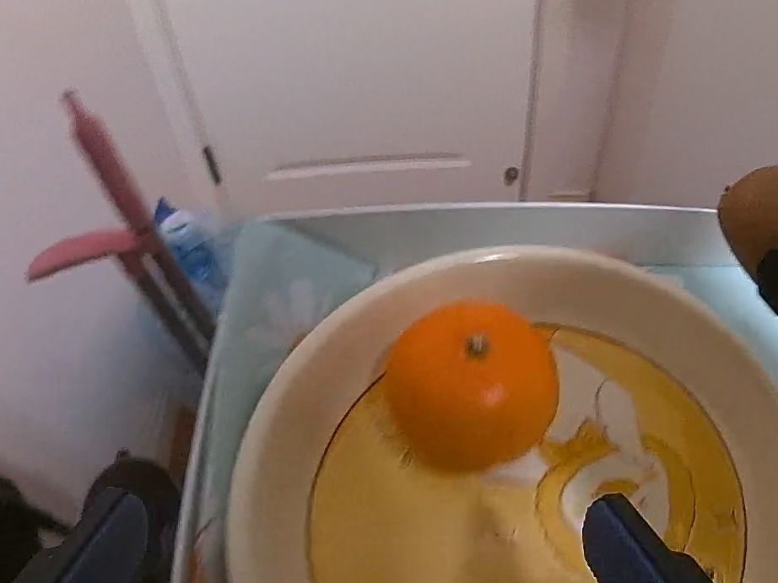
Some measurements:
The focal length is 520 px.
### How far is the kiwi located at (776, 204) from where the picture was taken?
0.103 m.

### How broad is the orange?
Something like 0.055 m.

